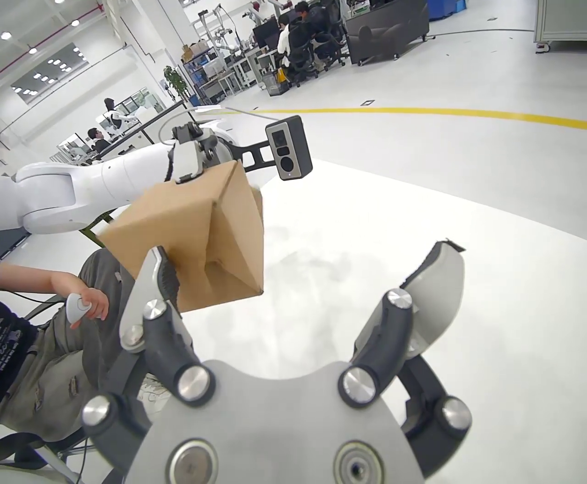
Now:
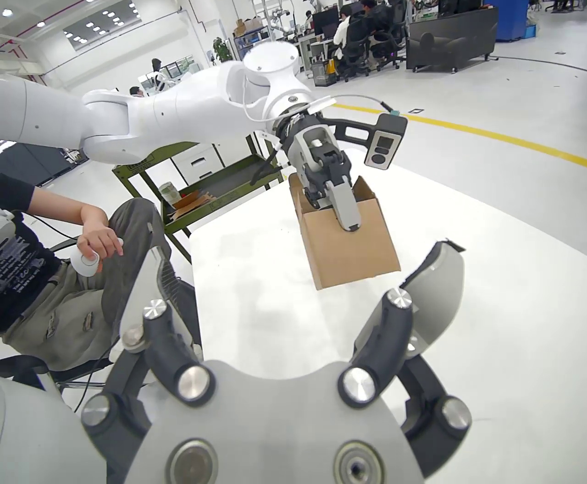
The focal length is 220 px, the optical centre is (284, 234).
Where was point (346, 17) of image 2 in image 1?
[285, 26]
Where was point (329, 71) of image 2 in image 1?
[280, 79]
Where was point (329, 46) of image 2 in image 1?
[275, 56]
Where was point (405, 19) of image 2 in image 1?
[341, 17]
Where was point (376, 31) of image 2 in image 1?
[316, 34]
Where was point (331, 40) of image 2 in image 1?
[275, 50]
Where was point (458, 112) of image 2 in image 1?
[407, 96]
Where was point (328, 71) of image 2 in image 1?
[279, 80]
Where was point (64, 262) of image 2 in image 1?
[40, 328]
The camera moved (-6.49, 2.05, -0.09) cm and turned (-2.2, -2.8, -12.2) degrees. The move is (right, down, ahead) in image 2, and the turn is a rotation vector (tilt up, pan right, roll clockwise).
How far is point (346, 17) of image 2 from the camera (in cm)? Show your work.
In image 1: (285, 26)
Lens distortion: too large to triangulate
Depth ~ 239.1 cm
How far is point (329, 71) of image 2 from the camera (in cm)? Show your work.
In image 1: (280, 79)
Lens distortion: too large to triangulate
Depth ~ 290.8 cm
